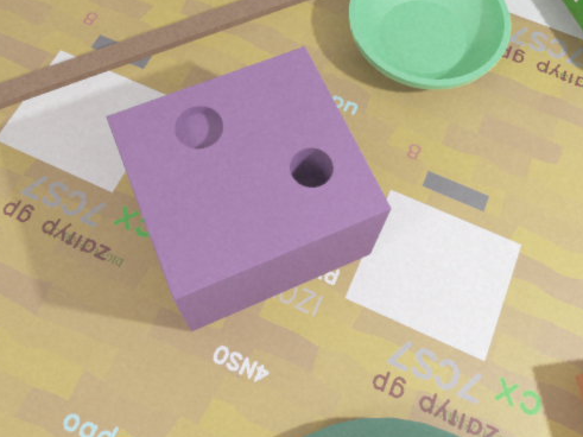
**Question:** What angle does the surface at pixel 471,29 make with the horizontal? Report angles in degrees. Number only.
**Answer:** 30

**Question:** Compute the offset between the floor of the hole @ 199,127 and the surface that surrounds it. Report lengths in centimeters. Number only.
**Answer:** 0.8

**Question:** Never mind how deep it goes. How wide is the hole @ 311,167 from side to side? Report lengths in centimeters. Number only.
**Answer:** 2.2

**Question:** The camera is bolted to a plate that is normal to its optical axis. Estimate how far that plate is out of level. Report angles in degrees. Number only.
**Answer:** 20

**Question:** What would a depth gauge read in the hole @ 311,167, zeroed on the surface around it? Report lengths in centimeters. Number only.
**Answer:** 3.7

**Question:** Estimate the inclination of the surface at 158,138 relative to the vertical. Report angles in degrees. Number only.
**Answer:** 90

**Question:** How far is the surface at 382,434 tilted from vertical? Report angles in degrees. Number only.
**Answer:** 73

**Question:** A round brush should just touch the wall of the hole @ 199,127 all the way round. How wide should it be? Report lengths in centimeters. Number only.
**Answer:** 2.4

